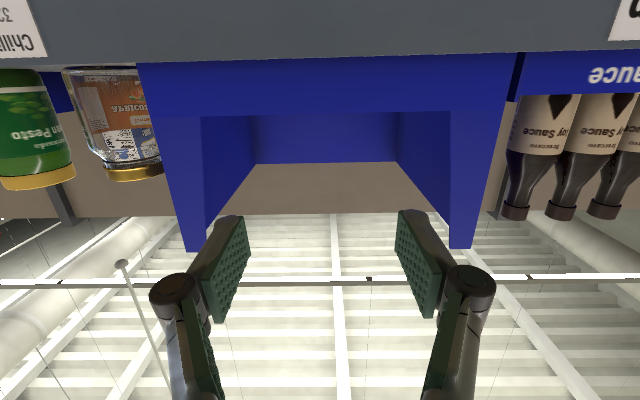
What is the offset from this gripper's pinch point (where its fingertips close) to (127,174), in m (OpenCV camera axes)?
(-0.194, -0.046, 0.145)

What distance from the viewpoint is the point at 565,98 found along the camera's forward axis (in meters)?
0.224

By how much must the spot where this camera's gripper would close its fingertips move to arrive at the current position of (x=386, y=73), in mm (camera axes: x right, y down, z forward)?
(49, -115, 72)

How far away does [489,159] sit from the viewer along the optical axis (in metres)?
0.233

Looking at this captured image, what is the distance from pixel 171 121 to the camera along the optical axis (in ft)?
0.734

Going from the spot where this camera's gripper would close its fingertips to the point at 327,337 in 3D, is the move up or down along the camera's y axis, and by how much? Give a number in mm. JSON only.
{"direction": "down", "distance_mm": 2319}

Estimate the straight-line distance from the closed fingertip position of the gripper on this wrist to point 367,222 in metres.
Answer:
8.543

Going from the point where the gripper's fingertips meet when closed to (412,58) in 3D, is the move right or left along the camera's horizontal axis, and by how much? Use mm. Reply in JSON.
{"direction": "right", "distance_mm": 67}

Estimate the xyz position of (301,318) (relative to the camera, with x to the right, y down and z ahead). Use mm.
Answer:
(-341, 2184, 5117)

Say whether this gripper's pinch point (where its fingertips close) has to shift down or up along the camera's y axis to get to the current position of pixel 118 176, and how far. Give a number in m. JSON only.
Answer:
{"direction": "up", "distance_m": 0.044}

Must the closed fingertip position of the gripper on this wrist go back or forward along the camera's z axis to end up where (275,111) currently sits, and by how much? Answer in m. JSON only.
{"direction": "forward", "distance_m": 0.085}

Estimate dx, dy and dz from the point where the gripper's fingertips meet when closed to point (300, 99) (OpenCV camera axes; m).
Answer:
(-0.016, -0.098, 0.081)

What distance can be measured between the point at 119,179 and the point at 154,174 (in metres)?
0.031

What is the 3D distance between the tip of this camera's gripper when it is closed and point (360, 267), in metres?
6.695

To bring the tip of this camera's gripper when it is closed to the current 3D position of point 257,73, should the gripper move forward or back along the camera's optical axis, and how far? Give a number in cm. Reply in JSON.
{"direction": "forward", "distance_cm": 7.3}

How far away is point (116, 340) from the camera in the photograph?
15.770 feet

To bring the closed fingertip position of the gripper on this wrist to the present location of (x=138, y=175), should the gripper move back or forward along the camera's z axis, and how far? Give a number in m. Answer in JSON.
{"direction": "forward", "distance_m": 0.148}

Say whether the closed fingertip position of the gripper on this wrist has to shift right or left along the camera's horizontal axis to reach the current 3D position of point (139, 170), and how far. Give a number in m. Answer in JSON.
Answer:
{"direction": "left", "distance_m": 0.184}
